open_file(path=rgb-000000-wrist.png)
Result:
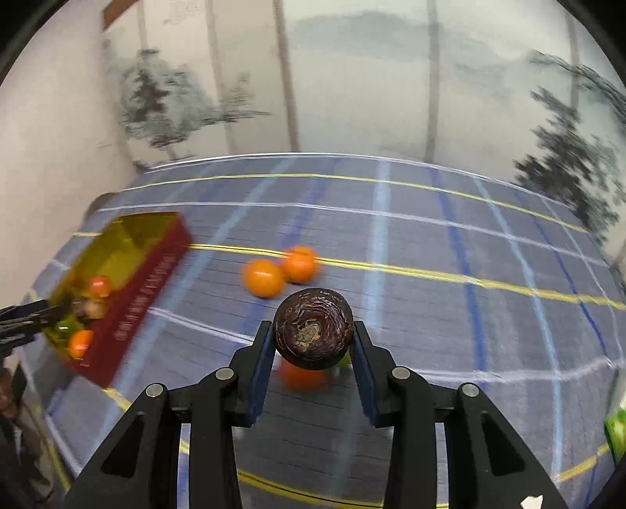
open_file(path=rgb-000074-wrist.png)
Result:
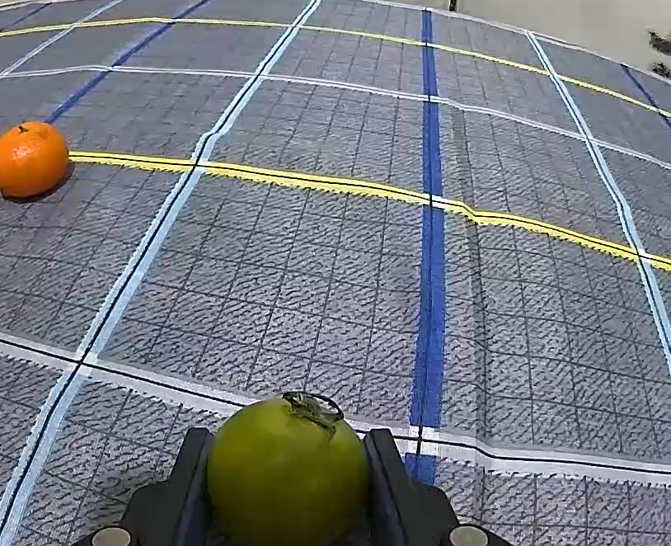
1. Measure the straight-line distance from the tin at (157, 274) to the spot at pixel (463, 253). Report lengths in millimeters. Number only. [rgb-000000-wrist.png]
363
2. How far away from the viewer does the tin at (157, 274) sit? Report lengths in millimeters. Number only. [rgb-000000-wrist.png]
238
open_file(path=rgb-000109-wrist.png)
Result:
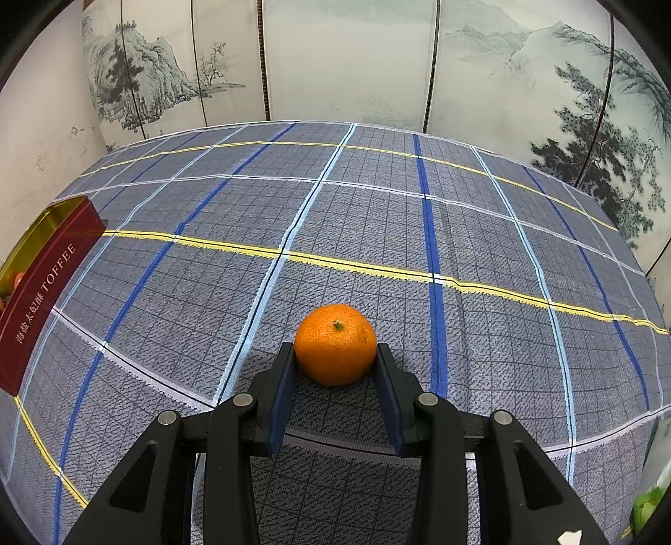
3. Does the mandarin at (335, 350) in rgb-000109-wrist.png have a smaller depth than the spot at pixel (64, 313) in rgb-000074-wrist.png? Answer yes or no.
Yes.
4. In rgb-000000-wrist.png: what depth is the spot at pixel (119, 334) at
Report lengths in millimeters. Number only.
181
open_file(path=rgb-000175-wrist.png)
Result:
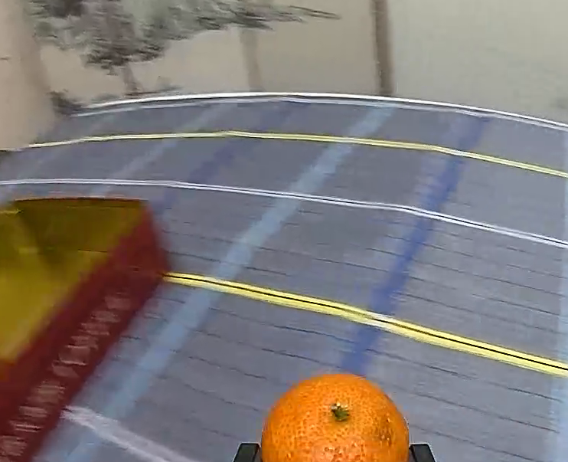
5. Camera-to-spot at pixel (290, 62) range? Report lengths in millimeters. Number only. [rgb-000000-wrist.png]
602
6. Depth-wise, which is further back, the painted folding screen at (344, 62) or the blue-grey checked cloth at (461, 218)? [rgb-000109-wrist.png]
painted folding screen
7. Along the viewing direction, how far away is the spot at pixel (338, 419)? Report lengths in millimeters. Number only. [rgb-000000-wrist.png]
143
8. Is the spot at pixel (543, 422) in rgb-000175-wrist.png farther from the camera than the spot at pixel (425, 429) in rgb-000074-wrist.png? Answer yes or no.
Yes.
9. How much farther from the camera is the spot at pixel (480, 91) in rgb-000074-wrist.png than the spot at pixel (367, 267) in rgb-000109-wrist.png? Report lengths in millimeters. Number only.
140
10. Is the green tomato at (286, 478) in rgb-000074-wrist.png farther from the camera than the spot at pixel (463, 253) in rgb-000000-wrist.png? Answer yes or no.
No.
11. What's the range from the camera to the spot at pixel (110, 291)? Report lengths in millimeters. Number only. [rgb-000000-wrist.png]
249
